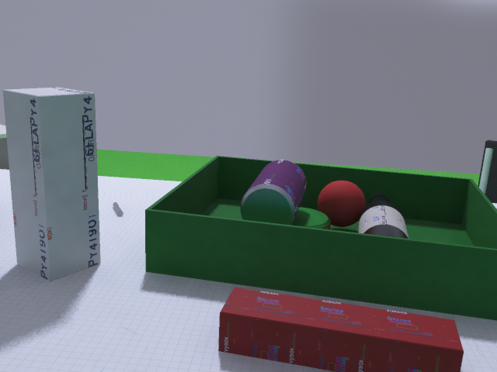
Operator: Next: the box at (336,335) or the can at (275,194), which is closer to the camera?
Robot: The box, it seems.
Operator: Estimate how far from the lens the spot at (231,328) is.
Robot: 44.1 cm, roughly.
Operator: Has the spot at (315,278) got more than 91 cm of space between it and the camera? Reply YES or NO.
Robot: NO
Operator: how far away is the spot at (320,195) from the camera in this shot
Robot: About 72.5 cm.
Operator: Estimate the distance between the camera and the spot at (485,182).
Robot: It's roughly 211.1 cm from the lens.
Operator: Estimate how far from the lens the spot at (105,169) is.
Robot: The spot at (105,169) sits about 472.3 cm away.
